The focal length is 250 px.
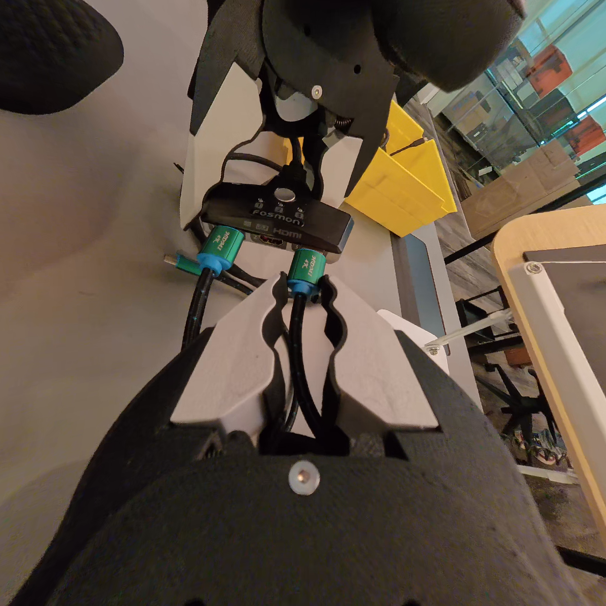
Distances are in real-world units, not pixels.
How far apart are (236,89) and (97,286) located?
17.1 cm

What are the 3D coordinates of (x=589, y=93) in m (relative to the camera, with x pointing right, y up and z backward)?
(4.505, 3.293, -4.003)

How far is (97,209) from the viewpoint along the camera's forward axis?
0.22 metres

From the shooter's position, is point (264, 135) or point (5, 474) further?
point (264, 135)

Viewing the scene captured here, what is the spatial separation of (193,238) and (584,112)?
6.86 meters

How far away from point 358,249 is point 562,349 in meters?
0.27

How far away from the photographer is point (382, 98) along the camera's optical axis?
0.486 ft

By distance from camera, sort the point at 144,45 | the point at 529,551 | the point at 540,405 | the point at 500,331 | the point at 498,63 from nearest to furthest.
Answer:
1. the point at 529,551
2. the point at 144,45
3. the point at 540,405
4. the point at 500,331
5. the point at 498,63

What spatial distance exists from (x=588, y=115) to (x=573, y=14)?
1.52m

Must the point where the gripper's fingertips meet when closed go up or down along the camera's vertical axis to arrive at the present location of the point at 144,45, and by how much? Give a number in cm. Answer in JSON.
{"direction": "up", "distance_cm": 30.9}

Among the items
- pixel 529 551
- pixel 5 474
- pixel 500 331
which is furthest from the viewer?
pixel 500 331

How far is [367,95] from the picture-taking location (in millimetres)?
143

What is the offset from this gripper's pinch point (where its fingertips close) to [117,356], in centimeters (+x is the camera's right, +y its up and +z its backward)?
(-13.6, -5.4, -3.4)

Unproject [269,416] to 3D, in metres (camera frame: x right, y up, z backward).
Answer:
(-0.010, -0.033, -0.073)

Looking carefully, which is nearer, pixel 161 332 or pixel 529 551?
pixel 529 551

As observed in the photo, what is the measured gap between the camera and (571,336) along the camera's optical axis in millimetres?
199

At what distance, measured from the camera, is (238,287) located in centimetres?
25.2

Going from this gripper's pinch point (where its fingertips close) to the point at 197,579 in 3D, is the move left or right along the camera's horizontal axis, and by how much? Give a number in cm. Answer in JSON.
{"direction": "left", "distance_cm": 1.6}

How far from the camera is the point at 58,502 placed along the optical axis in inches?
5.73

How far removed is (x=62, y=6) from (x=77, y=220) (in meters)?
0.23

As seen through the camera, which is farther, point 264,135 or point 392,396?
point 264,135

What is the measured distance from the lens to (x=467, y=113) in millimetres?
4089

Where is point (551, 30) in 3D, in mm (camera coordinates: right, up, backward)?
(3426, 3761, -3505)

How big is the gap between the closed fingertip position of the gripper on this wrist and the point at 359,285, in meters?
0.24

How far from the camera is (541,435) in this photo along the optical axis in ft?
5.95

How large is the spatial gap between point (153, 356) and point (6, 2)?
13.05 inches

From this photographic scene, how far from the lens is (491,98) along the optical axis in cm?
389.1
